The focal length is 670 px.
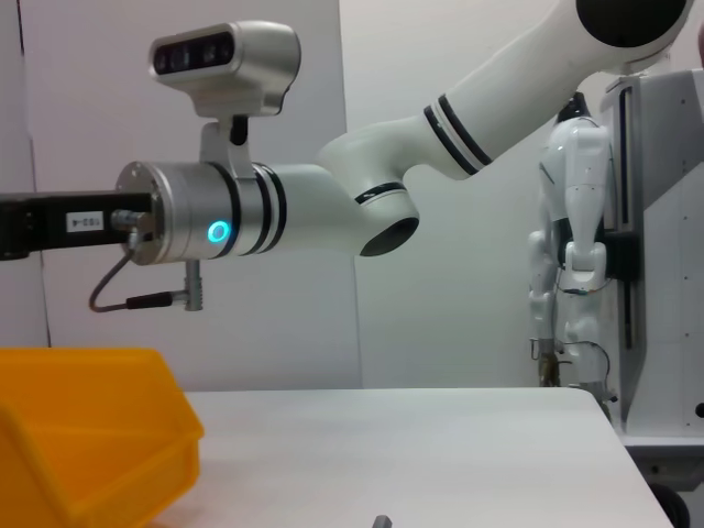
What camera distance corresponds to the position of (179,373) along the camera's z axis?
84.4 centimetres

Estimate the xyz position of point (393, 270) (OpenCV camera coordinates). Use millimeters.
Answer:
(175, 13, 2409)

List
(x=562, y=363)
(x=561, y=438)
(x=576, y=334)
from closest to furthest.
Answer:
1. (x=561, y=438)
2. (x=576, y=334)
3. (x=562, y=363)

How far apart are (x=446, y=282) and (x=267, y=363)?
5.355 feet

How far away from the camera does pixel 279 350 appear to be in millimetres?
834

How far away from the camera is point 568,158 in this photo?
1.847 metres

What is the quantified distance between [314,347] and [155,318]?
0.203 m

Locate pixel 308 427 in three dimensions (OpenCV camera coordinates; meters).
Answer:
(-0.035, 0.156, 0.650)

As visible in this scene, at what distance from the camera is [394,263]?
2408 mm

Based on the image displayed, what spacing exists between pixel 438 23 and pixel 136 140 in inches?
69.74

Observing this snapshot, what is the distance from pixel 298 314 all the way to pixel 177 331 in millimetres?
155

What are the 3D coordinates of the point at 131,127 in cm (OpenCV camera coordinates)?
(-26.2, -17.2, 83.0)

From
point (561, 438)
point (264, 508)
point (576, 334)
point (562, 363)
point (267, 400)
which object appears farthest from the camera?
point (562, 363)

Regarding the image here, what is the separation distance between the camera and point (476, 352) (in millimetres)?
2414

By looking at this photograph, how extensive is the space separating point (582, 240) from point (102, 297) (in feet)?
4.307

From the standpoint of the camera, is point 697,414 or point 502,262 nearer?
point 697,414

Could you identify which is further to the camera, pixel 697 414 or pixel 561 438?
pixel 697 414

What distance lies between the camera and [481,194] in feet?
7.780

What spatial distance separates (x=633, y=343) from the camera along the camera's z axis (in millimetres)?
1932

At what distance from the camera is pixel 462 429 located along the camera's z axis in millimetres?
614

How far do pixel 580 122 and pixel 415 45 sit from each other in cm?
74.1

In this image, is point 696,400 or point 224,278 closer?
point 224,278

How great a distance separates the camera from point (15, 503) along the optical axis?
0.361 m
